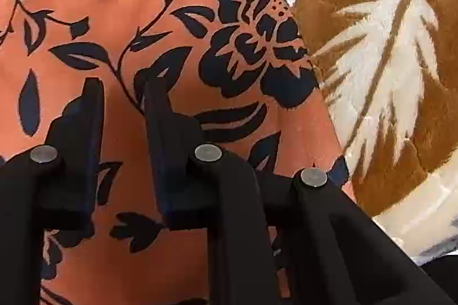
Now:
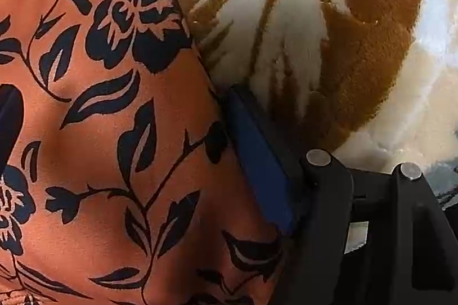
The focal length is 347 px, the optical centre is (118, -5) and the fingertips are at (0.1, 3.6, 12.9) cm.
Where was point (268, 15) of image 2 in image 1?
[382, 70]
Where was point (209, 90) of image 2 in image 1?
[334, 128]
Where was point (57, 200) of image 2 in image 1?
[129, 227]
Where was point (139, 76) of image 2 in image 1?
[266, 109]
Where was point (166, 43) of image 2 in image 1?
[302, 80]
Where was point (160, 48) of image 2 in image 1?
[296, 84]
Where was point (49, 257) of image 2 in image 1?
[92, 284]
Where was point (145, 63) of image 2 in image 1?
[276, 97]
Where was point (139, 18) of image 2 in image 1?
[273, 53]
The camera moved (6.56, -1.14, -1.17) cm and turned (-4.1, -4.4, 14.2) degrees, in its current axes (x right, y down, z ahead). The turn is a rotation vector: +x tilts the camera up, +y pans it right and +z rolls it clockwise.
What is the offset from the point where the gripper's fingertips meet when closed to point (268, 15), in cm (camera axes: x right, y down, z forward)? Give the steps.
In image 1: (382, 70)
Lens distortion: too large to triangulate
Estimated depth ≈ 11.2 cm
Right of the camera ≈ 5.2 cm
Down from the camera ≈ 0.7 cm
Offset = (right, down, depth) − fingertips = (5.2, 0.7, 11.2) − (0.1, 3.6, 12.9) = (5.1, -2.9, -1.7) cm
Between the fingers? no
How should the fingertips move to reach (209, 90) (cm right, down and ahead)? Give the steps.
In image 1: (334, 128)
Lens distortion: too large to triangulate
Estimated depth ≈ 11.0 cm
Right of the camera ≈ 3.0 cm
Down from the camera ≈ 3.2 cm
Offset = (right, down, depth) − fingertips = (3.0, 3.2, 11.0) − (0.1, 3.6, 12.9) = (2.9, -0.4, -1.9) cm
Between the fingers? maybe
